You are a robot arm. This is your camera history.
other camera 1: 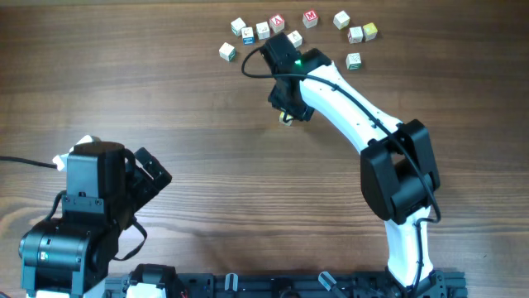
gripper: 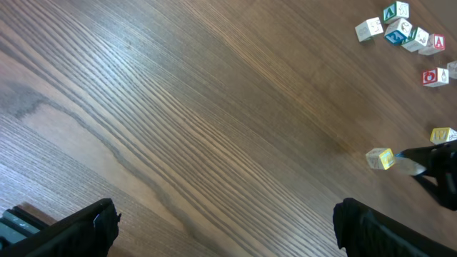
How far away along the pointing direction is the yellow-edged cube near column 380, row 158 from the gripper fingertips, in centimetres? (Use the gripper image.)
Roughly 26.5 centimetres ahead of the tips.
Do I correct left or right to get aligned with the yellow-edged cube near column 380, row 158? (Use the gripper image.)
I'm going with right.
